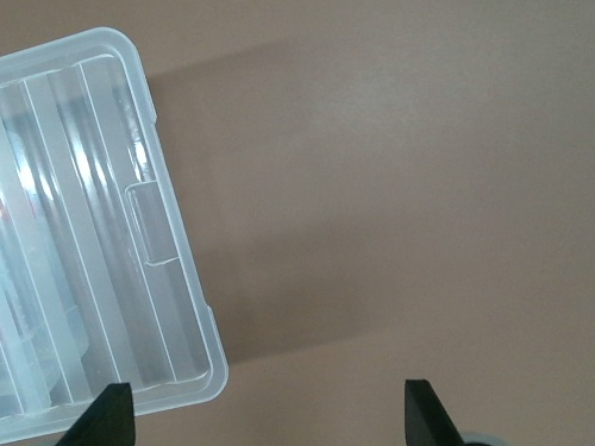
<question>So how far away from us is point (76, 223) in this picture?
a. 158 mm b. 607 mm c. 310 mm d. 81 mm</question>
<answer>b</answer>
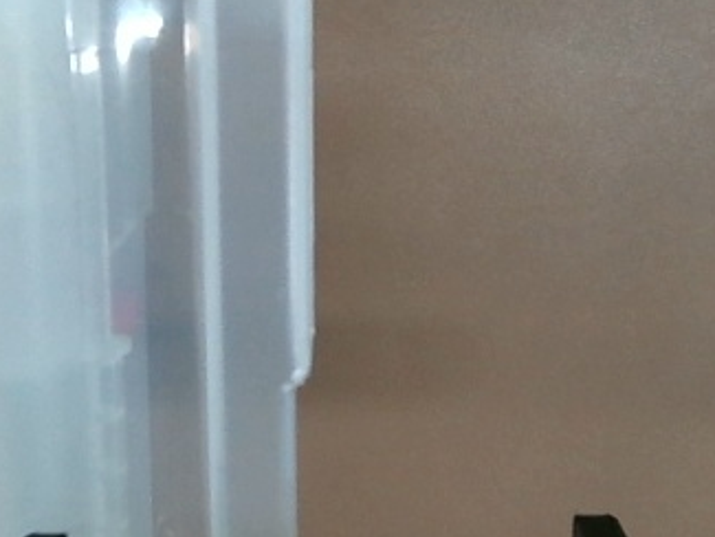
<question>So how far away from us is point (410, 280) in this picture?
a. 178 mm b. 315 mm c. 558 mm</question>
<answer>b</answer>
